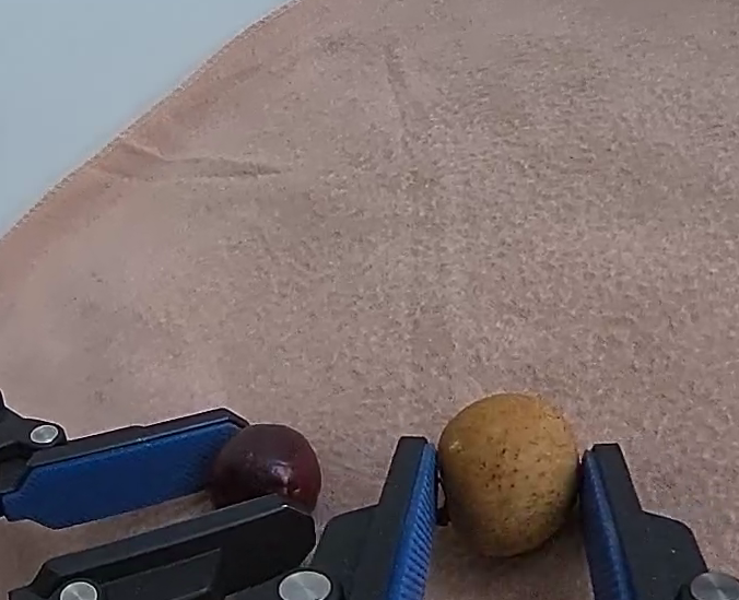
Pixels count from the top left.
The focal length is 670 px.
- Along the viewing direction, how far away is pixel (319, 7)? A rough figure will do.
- About 27 centimeters.
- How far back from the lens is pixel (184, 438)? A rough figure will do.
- About 14 centimeters.
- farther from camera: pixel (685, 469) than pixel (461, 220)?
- No.
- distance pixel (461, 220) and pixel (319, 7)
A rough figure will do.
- About 15 centimeters.
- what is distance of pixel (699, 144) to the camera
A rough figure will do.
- About 15 centimeters.
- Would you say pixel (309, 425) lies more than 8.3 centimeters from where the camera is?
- Yes.
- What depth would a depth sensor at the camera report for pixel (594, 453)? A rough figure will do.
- About 11 centimeters.
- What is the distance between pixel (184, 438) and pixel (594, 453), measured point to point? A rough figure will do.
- About 9 centimeters.
